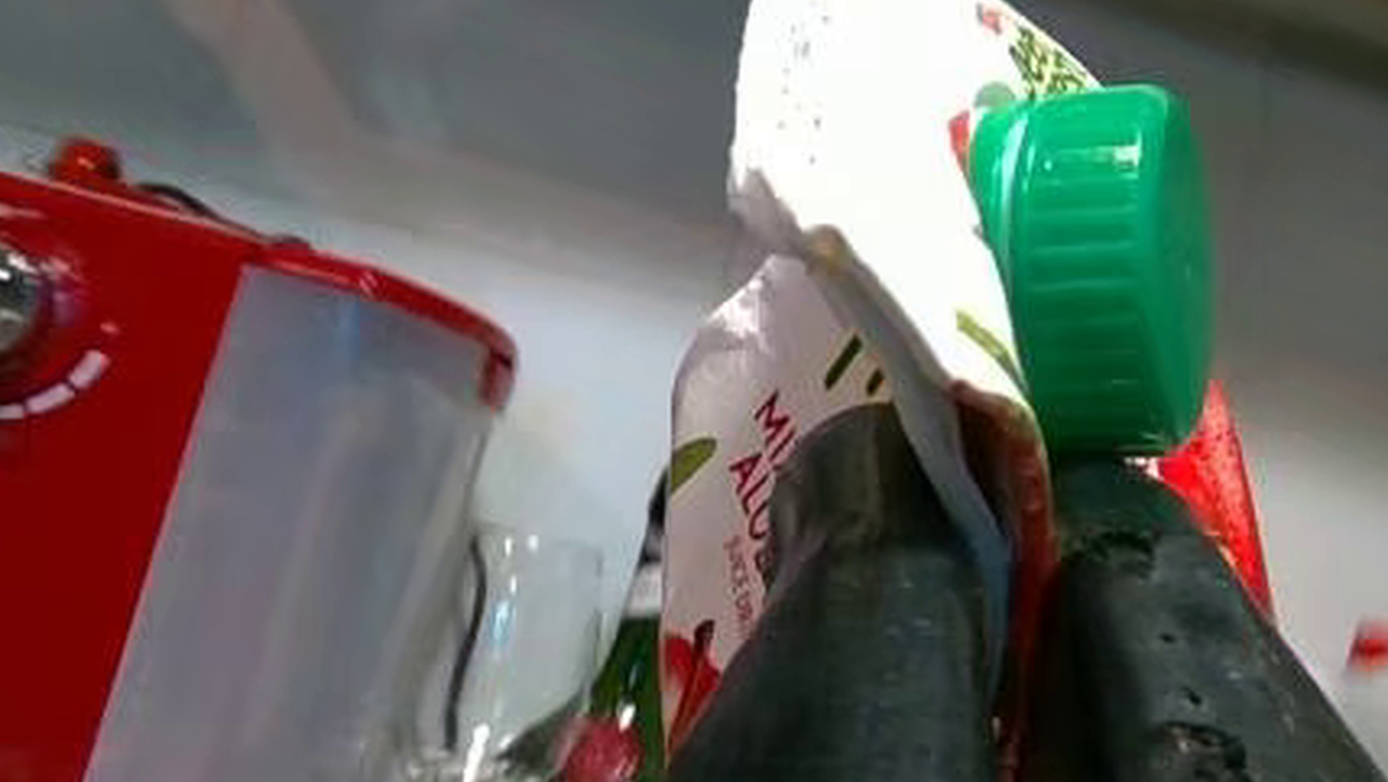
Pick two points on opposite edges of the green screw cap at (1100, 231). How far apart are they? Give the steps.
True size: about 2.7 cm
Edge pixels: (1067, 92), (1154, 455)
Size in the image = sqrt((1154 - 1067)^2 + (455 - 92)^2) = 373 px
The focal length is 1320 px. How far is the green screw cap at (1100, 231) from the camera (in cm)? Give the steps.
Depth = focal length * true size / size in the image = 1320 * 2.7 / 373 = 9.6 cm
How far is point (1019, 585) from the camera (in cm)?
7.7
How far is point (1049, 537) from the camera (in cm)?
7.6
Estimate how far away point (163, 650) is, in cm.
43.9
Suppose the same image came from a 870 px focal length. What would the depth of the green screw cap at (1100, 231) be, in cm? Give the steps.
Depth = focal length * true size / size in the image = 870 * 2.7 / 373 = 6.3 cm
